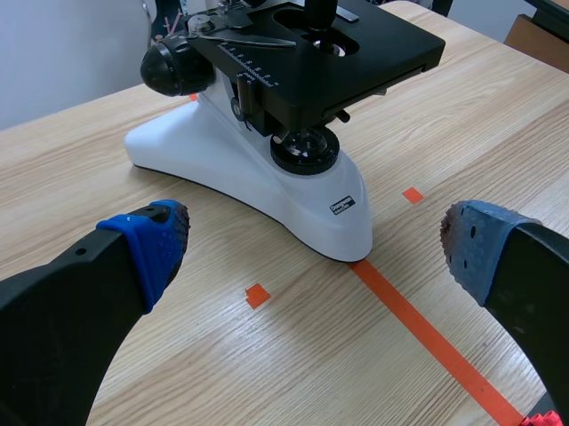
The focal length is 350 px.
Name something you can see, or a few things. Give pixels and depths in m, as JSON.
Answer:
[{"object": "microscope", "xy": [267, 177], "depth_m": 0.334}]

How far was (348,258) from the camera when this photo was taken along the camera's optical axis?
1.093ft

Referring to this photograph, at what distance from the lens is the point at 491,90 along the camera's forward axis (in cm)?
55.2

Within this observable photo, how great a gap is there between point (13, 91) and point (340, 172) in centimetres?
122.0

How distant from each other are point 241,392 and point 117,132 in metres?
0.370

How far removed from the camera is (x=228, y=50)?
9.25 inches

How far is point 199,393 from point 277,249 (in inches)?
5.84

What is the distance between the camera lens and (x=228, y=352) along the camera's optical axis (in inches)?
11.57

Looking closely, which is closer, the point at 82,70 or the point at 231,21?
the point at 231,21

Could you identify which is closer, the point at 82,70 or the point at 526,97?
the point at 526,97

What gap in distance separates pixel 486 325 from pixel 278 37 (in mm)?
300

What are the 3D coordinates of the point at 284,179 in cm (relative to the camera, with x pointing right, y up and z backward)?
(-0.2, 3.7, -32.3)

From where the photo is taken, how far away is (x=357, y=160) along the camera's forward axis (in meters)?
0.445

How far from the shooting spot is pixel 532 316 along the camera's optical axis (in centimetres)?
8.2

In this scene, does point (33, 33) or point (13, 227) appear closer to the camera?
point (13, 227)

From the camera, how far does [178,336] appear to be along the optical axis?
301 mm

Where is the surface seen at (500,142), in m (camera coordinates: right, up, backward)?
(0.291, 0.106, -0.474)

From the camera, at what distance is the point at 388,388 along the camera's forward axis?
11.01 inches
